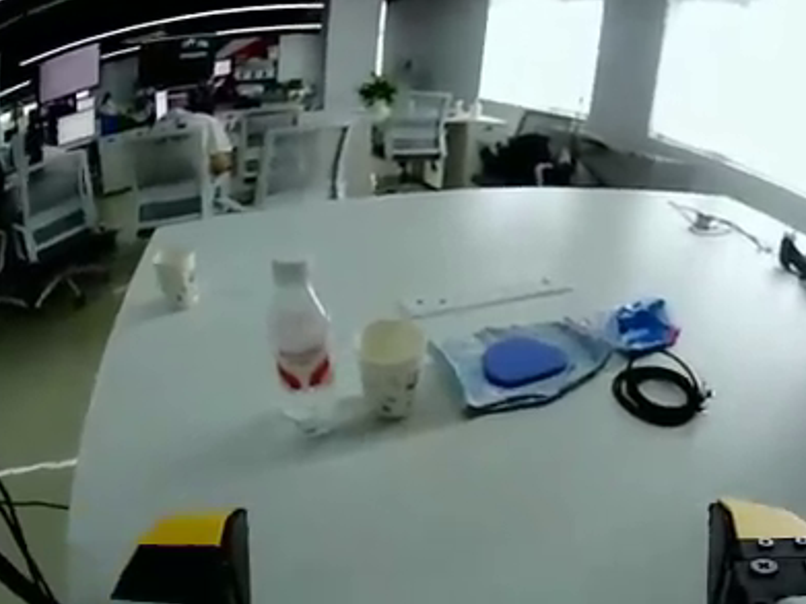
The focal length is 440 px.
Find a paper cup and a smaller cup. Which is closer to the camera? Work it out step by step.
Paper cup: at (392, 345), depth ≈ 43.0 cm
Smaller cup: at (178, 277), depth ≈ 53.8 cm
Depths: 43.0 < 53.8
Closer: paper cup
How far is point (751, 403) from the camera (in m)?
0.490
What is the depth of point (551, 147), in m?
2.867
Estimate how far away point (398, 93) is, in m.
3.098
